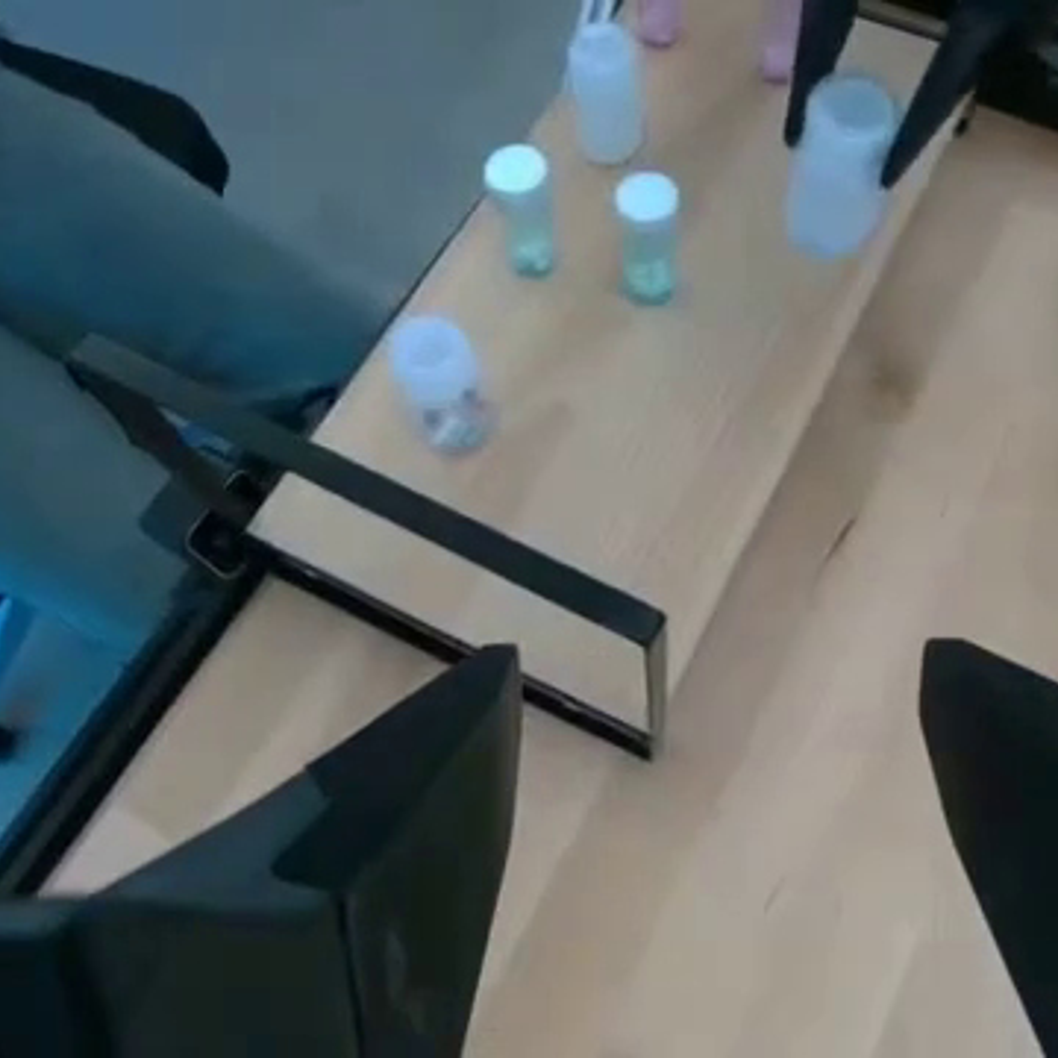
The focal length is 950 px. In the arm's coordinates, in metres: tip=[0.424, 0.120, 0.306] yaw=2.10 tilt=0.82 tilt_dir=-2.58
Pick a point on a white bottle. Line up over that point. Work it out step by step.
White bottle: pixel (603, 63)
Going straight down, the gripper lands at: (710, 905)
Error right in the picture ≈ -0.041 m
Error up in the picture ≈ 0.352 m
Picture right, in the arm's axes = (cos(yaw), sin(yaw)) = (cos(2.10), sin(2.10)) = (-0.505, 0.863)
Picture up, in the arm's axes = (-sin(yaw), cos(yaw)) = (-0.863, -0.505)
Move = error right × picture right + error up × picture up = -0.041 × (-0.505, 0.863) + 0.352 × (-0.863, -0.505) = (-0.283, -0.213) m
Goal = tip + move = (0.424, 0.120) + (-0.283, -0.213) = (0.141, -0.093) m
Distance to move = √((-0.283)² + (-0.213)²) = 0.354 m
Lined up before moving (within 0.02 m)? 0.354 ≥ 0.02, so no
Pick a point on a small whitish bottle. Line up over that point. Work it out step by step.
Small whitish bottle: pixel (427, 348)
Going straight down, the gripper lands at: (710, 905)
Error right in the picture ≈ -0.106 m
Error up in the picture ≈ 0.194 m
Picture right, in the arm's axes = (cos(yaw), sin(yaw)) = (cos(2.10), sin(2.10)) = (-0.505, 0.863)
Picture up, in the arm's axes = (-sin(yaw), cos(yaw)) = (-0.863, -0.505)
Move = error right × picture right + error up × picture up = -0.106 × (-0.505, 0.863) + 0.194 × (-0.863, -0.505) = (-0.114, -0.189) m
Goal = tip + move = (0.424, 0.120) + (-0.114, -0.189) = (0.310, -0.069) m
Distance to move = √((-0.114)² + (-0.189)²) = 0.221 m
Lined up before moving (within 0.02 m)? 0.221 ≥ 0.02, so no
